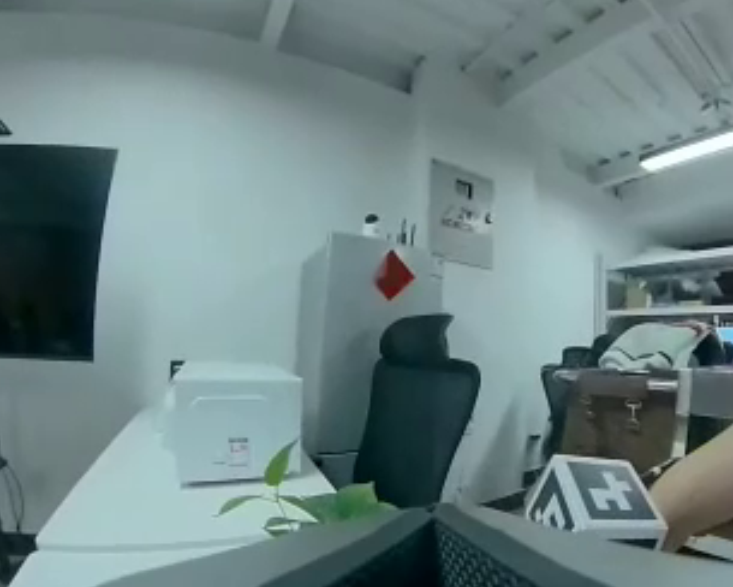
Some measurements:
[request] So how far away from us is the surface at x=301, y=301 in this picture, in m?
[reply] Its depth is about 1.747 m.
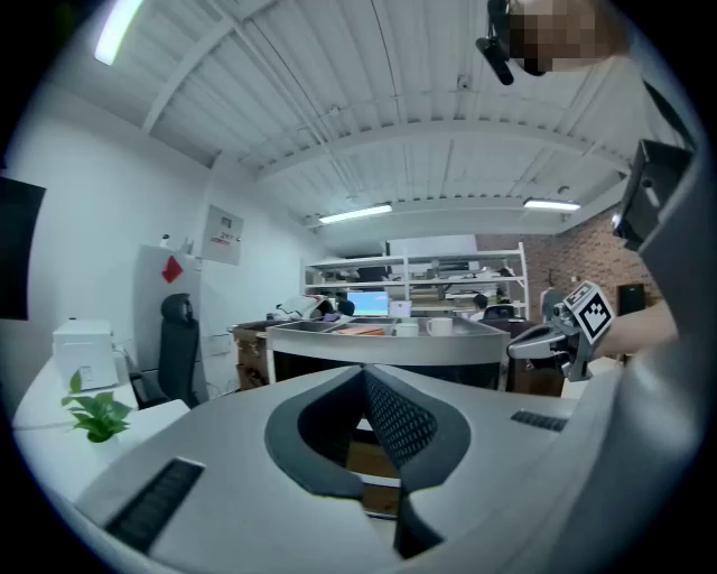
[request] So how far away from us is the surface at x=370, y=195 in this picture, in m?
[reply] Its depth is about 2.607 m.
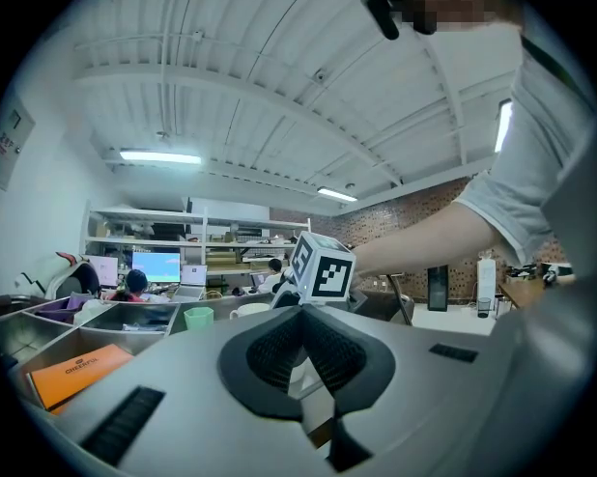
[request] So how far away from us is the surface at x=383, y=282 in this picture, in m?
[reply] Its depth is about 3.099 m.
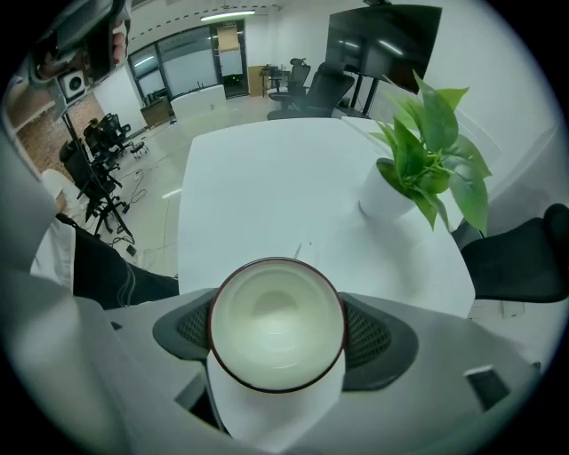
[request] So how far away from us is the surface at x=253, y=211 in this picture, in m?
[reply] Its depth is about 0.216 m.
